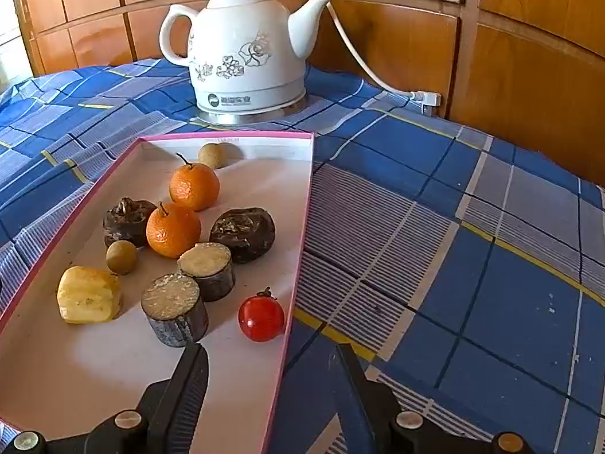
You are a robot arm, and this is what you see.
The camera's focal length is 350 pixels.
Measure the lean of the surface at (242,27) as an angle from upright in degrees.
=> Approx. 30 degrees.
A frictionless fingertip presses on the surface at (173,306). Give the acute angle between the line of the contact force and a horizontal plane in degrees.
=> Approx. 86 degrees.
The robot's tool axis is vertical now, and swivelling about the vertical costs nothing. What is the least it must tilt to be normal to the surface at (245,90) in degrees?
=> Approx. 86 degrees.
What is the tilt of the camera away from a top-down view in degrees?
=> Approx. 48 degrees.
